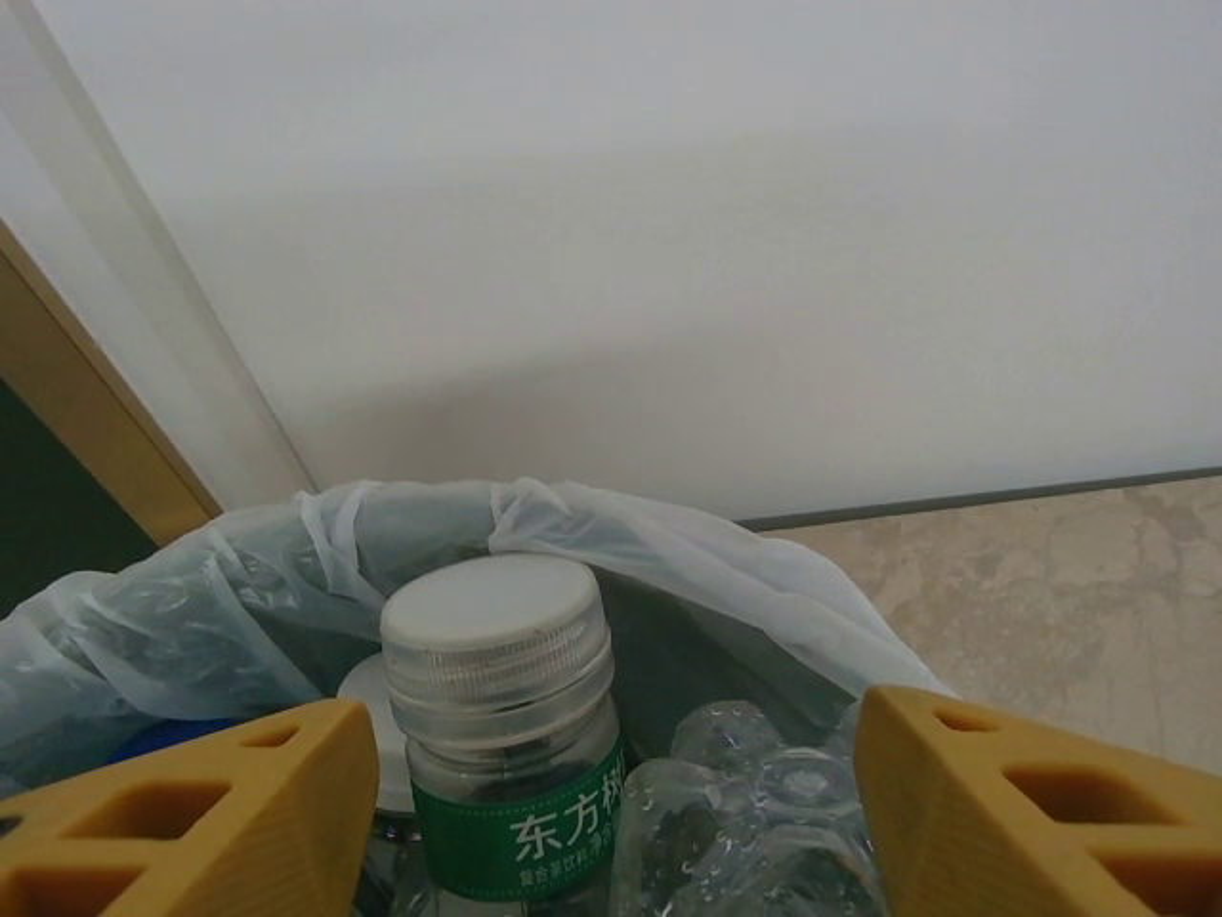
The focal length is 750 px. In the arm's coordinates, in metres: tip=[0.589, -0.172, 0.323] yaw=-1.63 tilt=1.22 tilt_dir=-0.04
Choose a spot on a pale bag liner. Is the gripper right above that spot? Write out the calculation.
Pale bag liner: pixel (631, 545)
Where the gripper would land: (625, 837)
Error right in the picture ~ 0.002 m
Error up in the picture ~ 0.047 m
Picture right, in the arm's axes = (cos(yaw), sin(yaw)) = (cos(-1.63), sin(-1.63)) = (-0.059, -0.998)
Picture up, in the arm's axes = (-sin(yaw), cos(yaw)) = (0.998, -0.059)
Move = error right * picture right + error up * picture up = 0.002 * (-0.059, -0.998) + 0.047 * (0.998, -0.059) = (0.047, -0.005) m
Target = tip + move = (0.589, -0.172) + (0.047, -0.005) = (0.636, -0.177) m
Length of the move = sqrt(0.047**2 + (-0.005)**2) = 0.047 m
Lined up (within 0.02 m)? 0.047 >= 0.02, so no
